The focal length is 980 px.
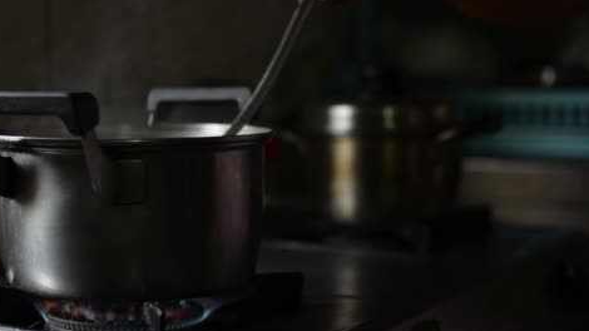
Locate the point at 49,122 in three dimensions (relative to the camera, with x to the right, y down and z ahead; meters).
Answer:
(-0.29, -0.05, 1.16)

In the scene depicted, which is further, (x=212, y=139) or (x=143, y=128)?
(x=143, y=128)

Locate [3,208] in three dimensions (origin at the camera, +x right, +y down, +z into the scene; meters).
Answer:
(-0.25, 0.04, 0.84)

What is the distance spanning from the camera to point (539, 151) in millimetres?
2003

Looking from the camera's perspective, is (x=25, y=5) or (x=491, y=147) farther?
(x=491, y=147)

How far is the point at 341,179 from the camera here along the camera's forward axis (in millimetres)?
1375

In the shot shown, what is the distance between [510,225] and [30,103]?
3.32ft

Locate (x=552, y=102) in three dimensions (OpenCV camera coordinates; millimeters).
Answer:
(517, -127, 1997)

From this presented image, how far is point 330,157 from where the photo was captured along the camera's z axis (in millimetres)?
1380

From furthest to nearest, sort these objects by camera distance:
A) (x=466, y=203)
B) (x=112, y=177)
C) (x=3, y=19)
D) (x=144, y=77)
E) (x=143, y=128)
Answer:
(x=466, y=203) → (x=144, y=77) → (x=3, y=19) → (x=143, y=128) → (x=112, y=177)

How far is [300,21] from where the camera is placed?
1.02 metres

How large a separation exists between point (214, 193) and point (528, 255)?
23.5 inches

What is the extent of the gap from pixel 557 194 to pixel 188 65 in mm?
763

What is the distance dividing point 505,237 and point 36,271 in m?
0.82

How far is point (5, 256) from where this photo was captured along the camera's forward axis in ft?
2.77

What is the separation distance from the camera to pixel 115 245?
2.60ft

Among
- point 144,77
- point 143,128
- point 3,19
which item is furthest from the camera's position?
point 144,77

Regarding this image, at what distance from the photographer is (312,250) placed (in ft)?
4.36

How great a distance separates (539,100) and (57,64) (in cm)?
108

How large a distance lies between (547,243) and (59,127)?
70cm

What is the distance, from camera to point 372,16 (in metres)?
2.13

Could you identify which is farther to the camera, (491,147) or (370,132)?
(491,147)

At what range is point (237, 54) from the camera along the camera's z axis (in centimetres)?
166
